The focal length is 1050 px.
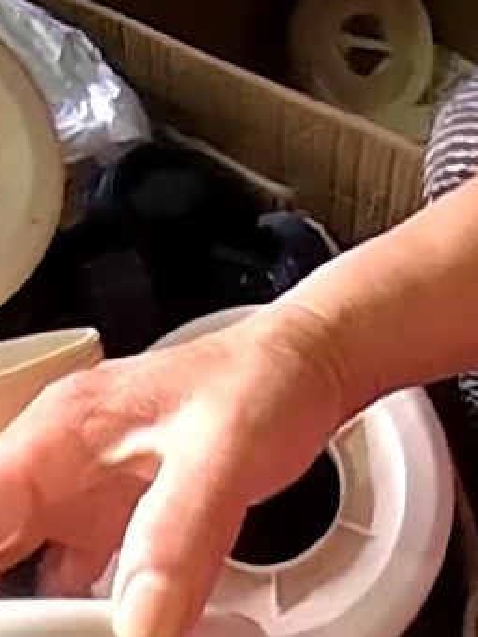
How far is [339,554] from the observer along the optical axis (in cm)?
45.7

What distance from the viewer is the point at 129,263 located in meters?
0.525

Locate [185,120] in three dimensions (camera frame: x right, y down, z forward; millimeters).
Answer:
(-36, -131, 693)

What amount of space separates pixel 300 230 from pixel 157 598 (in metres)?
0.334

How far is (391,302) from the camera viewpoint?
327 mm

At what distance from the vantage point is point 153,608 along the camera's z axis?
9.91 inches

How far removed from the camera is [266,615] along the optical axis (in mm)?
451

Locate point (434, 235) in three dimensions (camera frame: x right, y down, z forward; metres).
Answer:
(0.064, -0.027, 0.339)

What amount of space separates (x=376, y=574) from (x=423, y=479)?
0.138 feet

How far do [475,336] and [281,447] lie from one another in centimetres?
9.5

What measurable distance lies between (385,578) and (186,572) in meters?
0.204

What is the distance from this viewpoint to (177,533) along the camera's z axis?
10.10 inches

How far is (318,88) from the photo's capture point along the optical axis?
3.355 feet

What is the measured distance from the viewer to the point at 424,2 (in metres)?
1.035

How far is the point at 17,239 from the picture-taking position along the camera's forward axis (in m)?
0.496

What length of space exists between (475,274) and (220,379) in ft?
0.310

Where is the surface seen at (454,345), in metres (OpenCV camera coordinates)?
(0.071, 0.009, 0.345)
